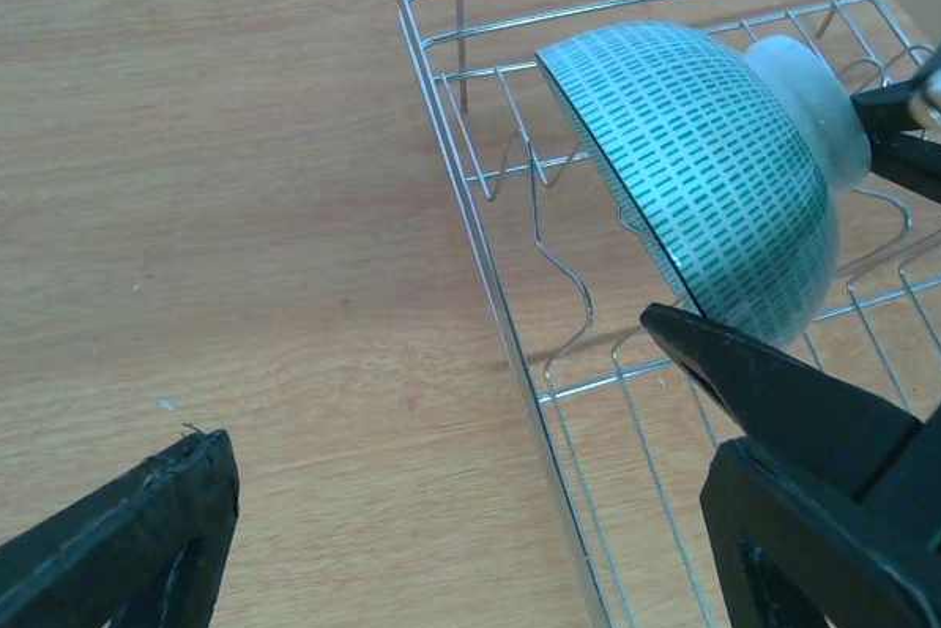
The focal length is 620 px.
<question>To land on the dish rack at pixel (626, 434), should the patterned bowl at pixel (703, 155) move up or down on screen? Answer in JSON.</question>
<answer>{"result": "down"}</answer>
<question>Tell me if the patterned bowl at pixel (703, 155) is on the right or left side of the gripper as shown in the photo. Answer in JSON.</question>
<answer>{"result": "right"}</answer>
<question>The dish rack at pixel (626, 434) right of jaws? Answer in JSON.</question>
<answer>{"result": true}</answer>
